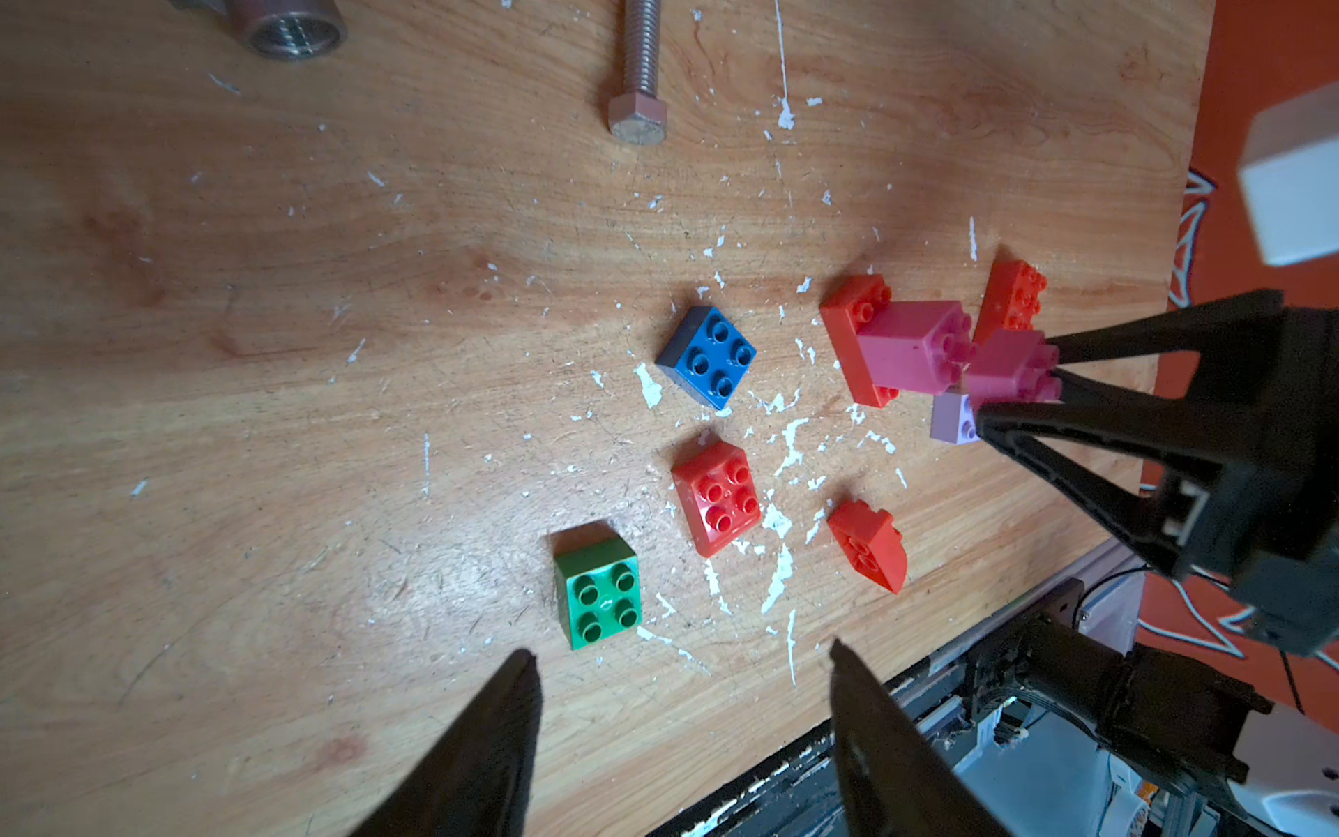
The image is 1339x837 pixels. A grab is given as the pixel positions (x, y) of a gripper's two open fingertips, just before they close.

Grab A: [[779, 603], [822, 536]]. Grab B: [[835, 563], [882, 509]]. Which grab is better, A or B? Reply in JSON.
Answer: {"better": "B", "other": "misses"}

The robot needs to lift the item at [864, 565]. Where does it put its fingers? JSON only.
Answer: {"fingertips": [[835, 559], [875, 497]]}

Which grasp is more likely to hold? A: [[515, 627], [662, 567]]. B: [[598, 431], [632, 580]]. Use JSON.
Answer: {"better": "A", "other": "finger_hits_object"}

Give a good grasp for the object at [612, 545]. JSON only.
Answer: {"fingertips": [[531, 608], [649, 563]]}

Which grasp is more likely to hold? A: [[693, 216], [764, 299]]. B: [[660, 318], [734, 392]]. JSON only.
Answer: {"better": "B", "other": "misses"}

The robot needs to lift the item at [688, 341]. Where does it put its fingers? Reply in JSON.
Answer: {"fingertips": [[647, 310], [743, 401]]}

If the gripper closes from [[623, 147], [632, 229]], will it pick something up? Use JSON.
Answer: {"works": false, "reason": "finger_hits_object"}

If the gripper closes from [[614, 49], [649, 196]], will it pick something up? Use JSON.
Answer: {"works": true}

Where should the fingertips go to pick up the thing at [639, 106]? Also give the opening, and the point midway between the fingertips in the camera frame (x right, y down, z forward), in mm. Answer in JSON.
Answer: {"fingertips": [[628, 169], [634, 79]], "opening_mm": 32, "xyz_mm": [-18, -104, 186]}

